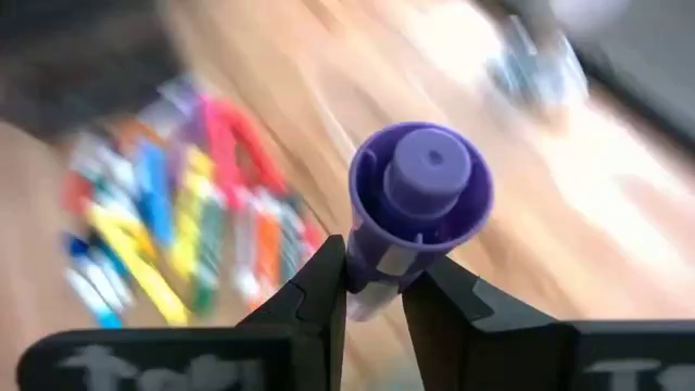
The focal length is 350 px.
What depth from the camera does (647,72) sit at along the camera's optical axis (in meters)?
0.41

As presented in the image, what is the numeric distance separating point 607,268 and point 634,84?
0.752 ft

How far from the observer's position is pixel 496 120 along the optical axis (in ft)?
1.29

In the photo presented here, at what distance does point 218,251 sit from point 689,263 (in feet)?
1.42

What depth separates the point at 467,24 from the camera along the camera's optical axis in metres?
0.46

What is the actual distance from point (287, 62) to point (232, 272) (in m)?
0.26

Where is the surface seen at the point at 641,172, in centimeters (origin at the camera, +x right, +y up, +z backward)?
(30.8, 2.0, -36.3)

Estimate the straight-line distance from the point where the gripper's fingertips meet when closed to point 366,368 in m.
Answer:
0.21

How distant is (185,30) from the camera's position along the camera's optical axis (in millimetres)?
462

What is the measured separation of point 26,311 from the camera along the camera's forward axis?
305mm

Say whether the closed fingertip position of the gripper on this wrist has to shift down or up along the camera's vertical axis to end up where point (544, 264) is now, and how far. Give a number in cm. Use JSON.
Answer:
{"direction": "down", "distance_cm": 4.8}

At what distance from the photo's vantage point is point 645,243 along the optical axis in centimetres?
32.9

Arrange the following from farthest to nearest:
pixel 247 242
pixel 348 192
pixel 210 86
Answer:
pixel 210 86, pixel 348 192, pixel 247 242

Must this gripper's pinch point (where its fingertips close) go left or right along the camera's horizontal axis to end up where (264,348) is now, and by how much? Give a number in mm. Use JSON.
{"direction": "left", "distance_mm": 19}

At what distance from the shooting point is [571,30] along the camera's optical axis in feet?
1.46

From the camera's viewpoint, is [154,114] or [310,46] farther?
[310,46]

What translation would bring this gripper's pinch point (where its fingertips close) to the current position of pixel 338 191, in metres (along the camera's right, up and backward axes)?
(-0.018, 0.018, -0.246)

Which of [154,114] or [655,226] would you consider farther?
[154,114]

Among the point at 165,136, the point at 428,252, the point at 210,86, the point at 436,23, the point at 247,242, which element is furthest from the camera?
the point at 436,23

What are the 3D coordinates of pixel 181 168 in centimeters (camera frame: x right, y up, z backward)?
(-16.9, 2.3, -36.4)

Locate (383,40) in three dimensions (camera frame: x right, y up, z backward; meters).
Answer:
(0.049, 0.193, -0.451)

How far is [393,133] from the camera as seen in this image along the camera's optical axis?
61 mm

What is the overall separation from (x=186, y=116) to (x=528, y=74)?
0.39 m

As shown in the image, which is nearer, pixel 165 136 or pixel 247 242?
pixel 247 242

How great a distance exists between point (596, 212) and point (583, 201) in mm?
15

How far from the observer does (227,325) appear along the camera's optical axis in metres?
0.30

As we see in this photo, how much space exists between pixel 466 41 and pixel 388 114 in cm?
15.7
